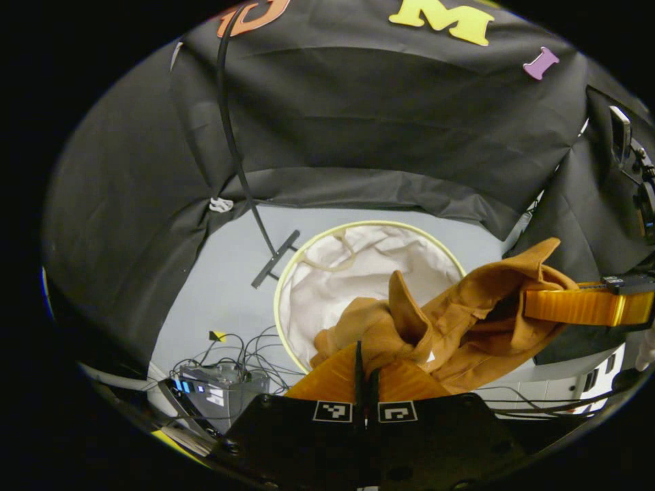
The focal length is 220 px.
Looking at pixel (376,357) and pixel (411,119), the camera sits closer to pixel (376,357).
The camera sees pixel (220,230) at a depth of 32.5 in.
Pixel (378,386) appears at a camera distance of 3.2 in.
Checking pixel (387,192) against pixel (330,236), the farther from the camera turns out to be pixel (387,192).
